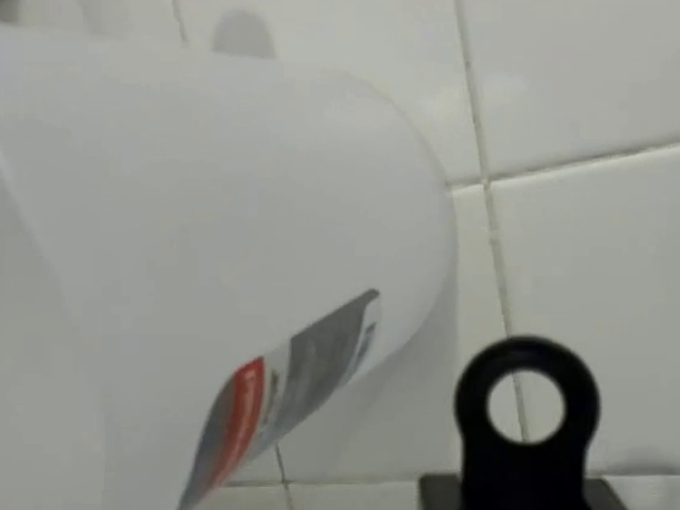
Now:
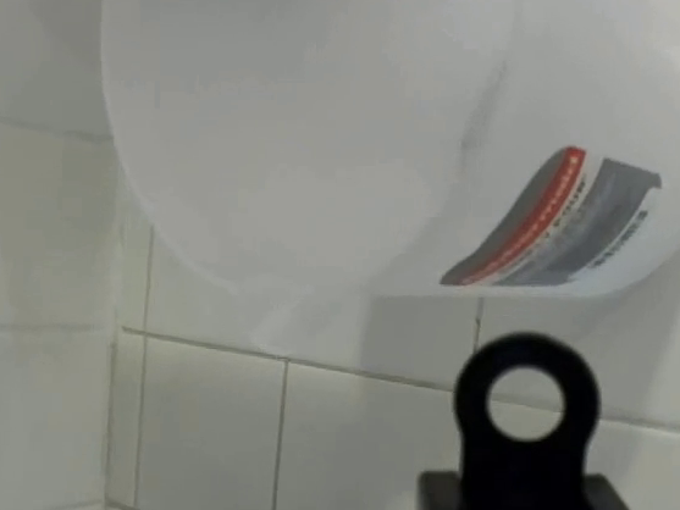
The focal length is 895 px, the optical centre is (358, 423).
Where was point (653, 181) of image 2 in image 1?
[368, 297]
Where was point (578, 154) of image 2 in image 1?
[253, 366]
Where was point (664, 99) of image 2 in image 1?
[347, 214]
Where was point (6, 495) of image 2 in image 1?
out of view
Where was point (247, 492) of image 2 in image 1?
out of view
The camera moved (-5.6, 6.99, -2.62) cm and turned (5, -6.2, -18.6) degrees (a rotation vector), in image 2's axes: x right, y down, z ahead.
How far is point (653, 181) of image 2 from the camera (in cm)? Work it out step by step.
Match in image 1: (368, 297)
Lens distortion: small
Corrected for the turn = (368, 297) rotated by (-5, 6.2, 18.6) degrees = (491, 399)
Parallax in y = 399 - 181 = 218 px
Pixels from centre = 399 - 423 = -24 px
Depth = (focal length * move down - pixels from centre * move ahead) / parallax = (895 * 6.99 - (-24) * (-2.62)) / 218 = (6256.05 - 62.88) / 218 = 6193.17 / 218 = 28.4 cm
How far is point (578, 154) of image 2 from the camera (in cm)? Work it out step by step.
Match in image 1: (253, 366)
Lens distortion: small
Corrected for the turn = (253, 366) rotated by (-5, 6.2, 18.6) degrees = (360, 428)
Parallax in y = 428 - 154 = 274 px
Pixels from centre = 428 - 423 = 5 px
Depth = (focal length * move down - pixels from centre * move ahead) / parallax = (895 * 6.99 - 5 * (-2.62)) / 274 = (6256.05 - (-13.1)) / 274 = 6269.15 / 274 = 22.9 cm
